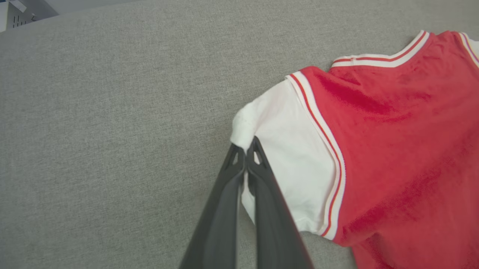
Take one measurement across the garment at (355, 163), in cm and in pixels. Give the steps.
Real span ≈ 20.9 cm
Edge pixels: (355, 55), (355, 256)
Apparent span = 256 - 55 = 201 px
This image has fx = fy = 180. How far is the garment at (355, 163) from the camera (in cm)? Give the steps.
Depth = focal length * real span / apparent span = 180 * 20.9 / 201 = 18.7 cm
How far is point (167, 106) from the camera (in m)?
0.181
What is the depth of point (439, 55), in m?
0.219
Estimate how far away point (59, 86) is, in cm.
17.9
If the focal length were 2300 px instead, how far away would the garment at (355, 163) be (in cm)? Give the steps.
Depth = focal length * real span / apparent span = 2300 * 20.9 / 201 = 239.2 cm
